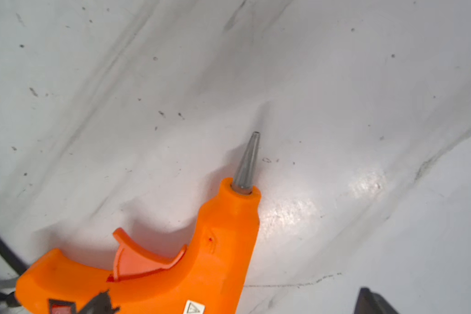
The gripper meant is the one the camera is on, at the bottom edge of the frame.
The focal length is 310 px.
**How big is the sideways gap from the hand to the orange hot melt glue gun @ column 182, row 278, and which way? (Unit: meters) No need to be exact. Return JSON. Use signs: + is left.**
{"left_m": 0.03}

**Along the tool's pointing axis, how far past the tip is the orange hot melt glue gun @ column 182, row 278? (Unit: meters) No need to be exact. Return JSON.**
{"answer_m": 0.03}

